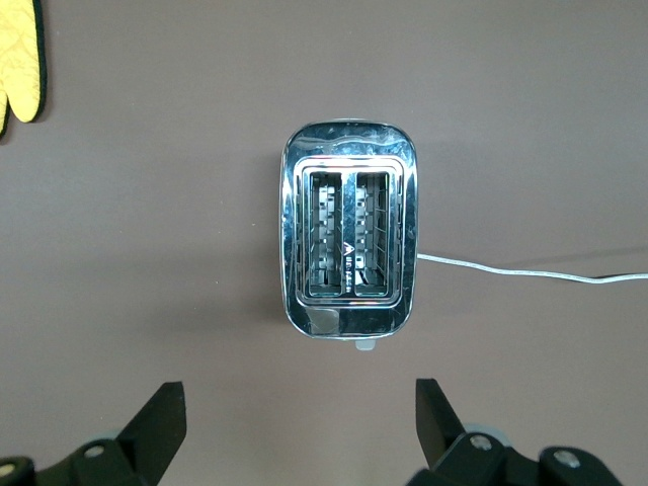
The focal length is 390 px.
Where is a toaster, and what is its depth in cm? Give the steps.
Location: (346, 231)
Edge pixels: (348, 119), (348, 338)
Apparent size = 338 - 119 = 219 px
Physical size ≈ 24.5 cm
Depth = focal length · physical size / apparent size = 390 · 24.5 / 219 = 43.6 cm
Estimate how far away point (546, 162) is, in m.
0.60
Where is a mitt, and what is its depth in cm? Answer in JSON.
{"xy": [20, 61], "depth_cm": 56.2}
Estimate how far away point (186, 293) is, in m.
0.63
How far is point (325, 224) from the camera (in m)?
0.47
